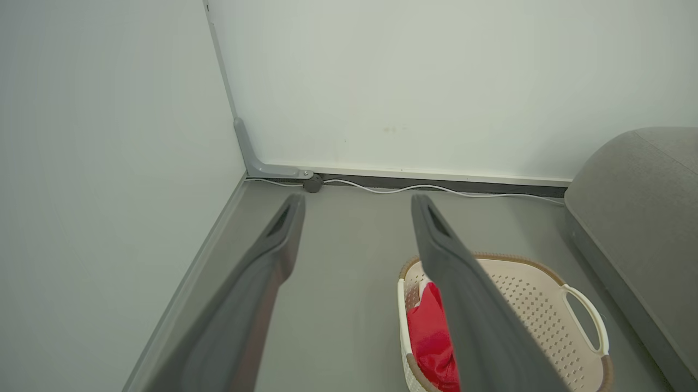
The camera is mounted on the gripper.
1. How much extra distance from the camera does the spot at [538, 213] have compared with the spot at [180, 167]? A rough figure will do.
Around 25 cm, I think.
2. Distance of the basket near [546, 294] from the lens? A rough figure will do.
Around 43 cm.
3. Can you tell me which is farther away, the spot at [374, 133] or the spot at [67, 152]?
The spot at [374, 133] is the more distant one.
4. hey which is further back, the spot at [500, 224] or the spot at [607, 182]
The spot at [500, 224] is deeper.
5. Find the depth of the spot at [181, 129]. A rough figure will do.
I'd say 46 cm.
